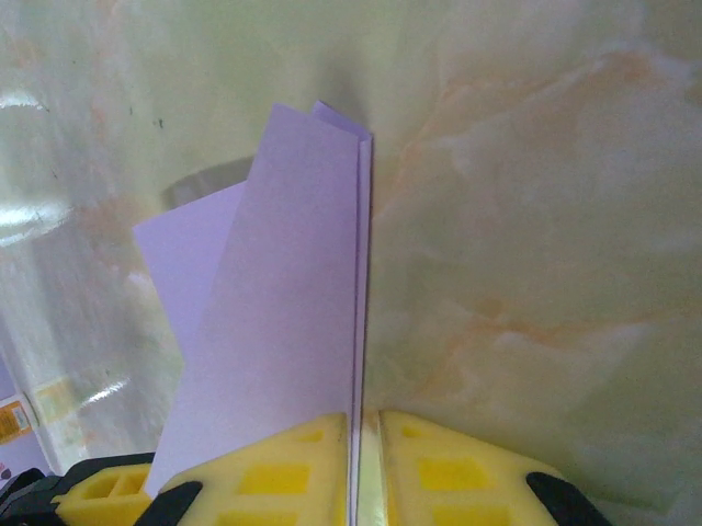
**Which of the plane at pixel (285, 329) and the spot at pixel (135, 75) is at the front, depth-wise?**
The nearer to the camera, of the plane at pixel (285, 329) and the spot at pixel (135, 75), is the plane at pixel (285, 329).

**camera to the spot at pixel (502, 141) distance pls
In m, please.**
From where the picture was taken, the spot at pixel (502, 141) is about 0.059 m away.

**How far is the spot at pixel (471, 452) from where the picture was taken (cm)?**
The spot at pixel (471, 452) is at a depth of 7.1 cm.

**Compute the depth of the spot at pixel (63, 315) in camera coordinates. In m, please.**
From the viewpoint of this photo, the spot at pixel (63, 315) is 0.258 m away.

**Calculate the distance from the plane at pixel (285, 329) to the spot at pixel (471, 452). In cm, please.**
distance from the plane at pixel (285, 329) to the spot at pixel (471, 452) is roughly 4.2 cm

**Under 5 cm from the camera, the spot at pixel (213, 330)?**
nope

